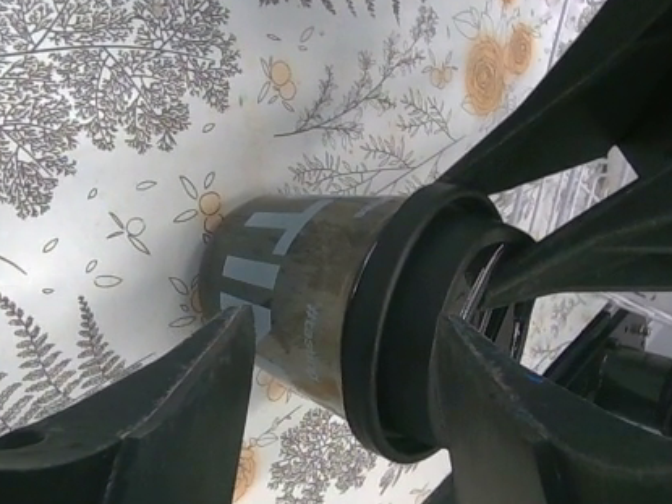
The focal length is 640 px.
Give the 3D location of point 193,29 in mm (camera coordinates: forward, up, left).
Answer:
(227, 79, 51)

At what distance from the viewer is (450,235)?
0.178m

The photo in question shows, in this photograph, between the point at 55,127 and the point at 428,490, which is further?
the point at 428,490

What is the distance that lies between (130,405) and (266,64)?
0.626ft

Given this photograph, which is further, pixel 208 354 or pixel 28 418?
pixel 28 418

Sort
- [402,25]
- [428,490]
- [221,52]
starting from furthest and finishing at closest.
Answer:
[428,490] → [402,25] → [221,52]

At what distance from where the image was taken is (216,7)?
232mm

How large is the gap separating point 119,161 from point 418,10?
17.4cm

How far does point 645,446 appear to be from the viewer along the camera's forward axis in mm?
70

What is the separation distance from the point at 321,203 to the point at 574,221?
0.083 metres

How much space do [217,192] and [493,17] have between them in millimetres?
208

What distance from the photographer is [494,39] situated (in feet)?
1.194

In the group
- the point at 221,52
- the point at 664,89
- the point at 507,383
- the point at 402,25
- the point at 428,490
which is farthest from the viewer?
the point at 428,490

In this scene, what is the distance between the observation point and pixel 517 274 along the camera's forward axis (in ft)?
0.611

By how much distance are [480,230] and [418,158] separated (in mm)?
158

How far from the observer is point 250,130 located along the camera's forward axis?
0.827ft

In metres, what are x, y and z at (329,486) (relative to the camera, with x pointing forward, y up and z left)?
(0.324, -0.120, 0.003)

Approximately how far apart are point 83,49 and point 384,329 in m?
0.129

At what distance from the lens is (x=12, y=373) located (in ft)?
0.664

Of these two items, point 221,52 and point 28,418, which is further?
point 221,52

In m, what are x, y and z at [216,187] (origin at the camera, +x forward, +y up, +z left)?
(0.246, 0.025, 0.046)

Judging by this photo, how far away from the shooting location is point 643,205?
168 mm

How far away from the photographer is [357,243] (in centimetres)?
18.3
